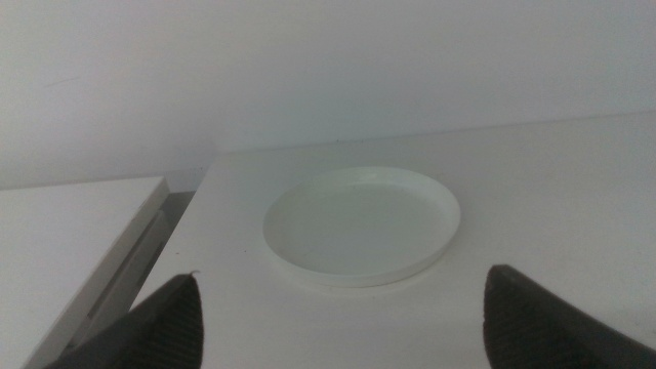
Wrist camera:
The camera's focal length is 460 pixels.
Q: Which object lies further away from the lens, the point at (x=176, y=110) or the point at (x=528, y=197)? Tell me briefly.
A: The point at (x=176, y=110) is the more distant one.
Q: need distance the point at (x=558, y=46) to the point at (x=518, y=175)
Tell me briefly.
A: They're about 0.184 metres apart.
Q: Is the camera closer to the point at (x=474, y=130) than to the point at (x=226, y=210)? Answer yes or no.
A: No.
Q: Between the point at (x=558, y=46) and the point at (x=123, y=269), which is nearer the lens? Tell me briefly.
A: The point at (x=123, y=269) is nearer the lens.
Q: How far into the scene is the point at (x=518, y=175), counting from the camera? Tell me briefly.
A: The depth is 0.497 metres.
